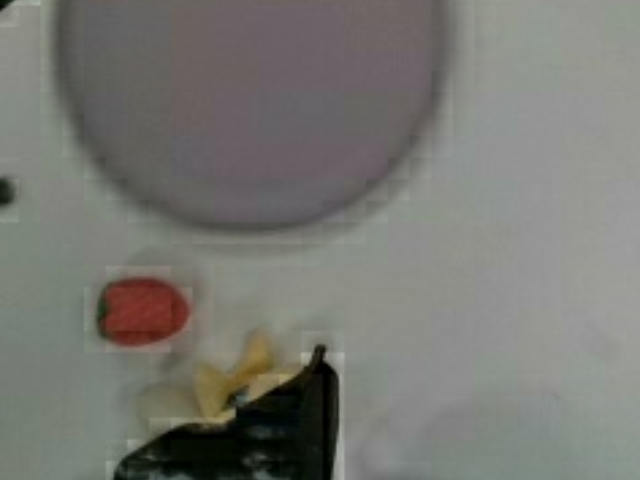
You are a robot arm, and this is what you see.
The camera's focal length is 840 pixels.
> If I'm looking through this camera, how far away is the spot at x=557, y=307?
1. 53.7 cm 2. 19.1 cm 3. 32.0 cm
1.
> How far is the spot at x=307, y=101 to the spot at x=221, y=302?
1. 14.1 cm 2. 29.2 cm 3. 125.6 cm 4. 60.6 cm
1.
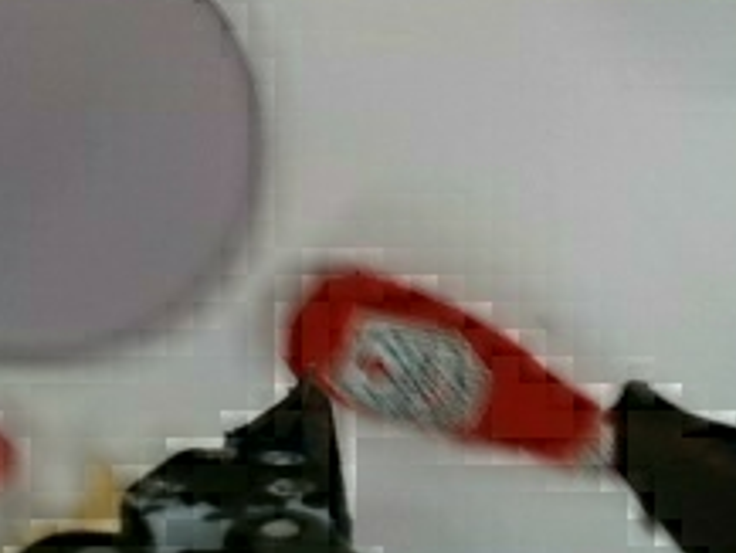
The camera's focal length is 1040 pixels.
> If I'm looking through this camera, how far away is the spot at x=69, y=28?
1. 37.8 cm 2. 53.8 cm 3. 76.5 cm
2.
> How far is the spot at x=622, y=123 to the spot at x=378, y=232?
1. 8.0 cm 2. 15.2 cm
2.
